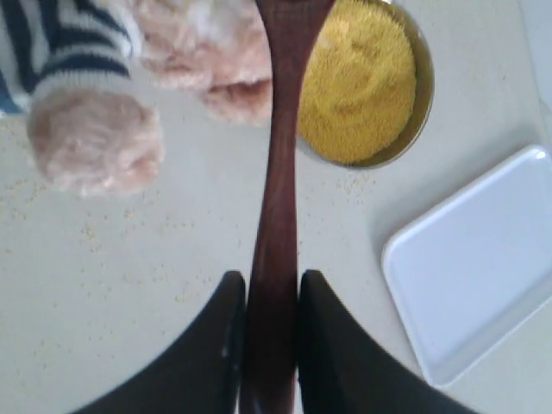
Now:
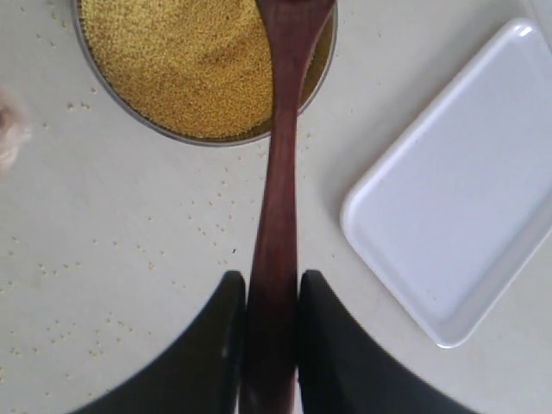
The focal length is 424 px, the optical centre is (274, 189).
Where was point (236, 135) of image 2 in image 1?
[341, 164]
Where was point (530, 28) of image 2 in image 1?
[544, 154]
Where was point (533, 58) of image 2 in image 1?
[542, 177]
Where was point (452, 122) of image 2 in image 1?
[475, 207]
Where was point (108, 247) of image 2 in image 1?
[216, 220]
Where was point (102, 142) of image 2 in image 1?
[238, 143]
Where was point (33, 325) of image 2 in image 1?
[146, 262]
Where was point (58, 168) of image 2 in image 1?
[204, 152]
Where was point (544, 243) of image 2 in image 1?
[521, 328]
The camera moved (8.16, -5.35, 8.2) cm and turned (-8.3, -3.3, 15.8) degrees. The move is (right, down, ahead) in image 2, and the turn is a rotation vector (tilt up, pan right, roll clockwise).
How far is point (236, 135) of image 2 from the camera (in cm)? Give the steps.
Same point in image 1: (341, 164)
Lens distortion: small
Without the rotation = (341, 164) rotated by (8.3, 3.3, -15.8) degrees = (350, 80)
Disparity in x = 350 − 236 = 114 px
Pixels from centre = 350 − 274 = 76 px
Depth = (focal length × move right − pixels from centre × move ahead) ÷ disparity = (424 × 8.16 − 76 × 8.2) ÷ 114 = (3459.84 − 623.2) ÷ 114 = 2836.64 ÷ 114 = 24.9 cm
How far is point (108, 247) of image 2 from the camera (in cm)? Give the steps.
Same point in image 1: (216, 220)
Lens distortion: small
Without the rotation = (216, 220) rotated by (8.3, 3.3, -15.8) degrees = (243, 170)
Disparity in x = 243 − 108 = 135 px
Pixels from centre = 243 − 274 = -31 px
Depth = (focal length × move right − pixels from centre × move ahead) ÷ disparity = (424 × 8.16 − (-31) × 8.2) ÷ 135 = (3459.84 − (-254.2)) ÷ 135 = 3714.04 ÷ 135 = 27.5 cm
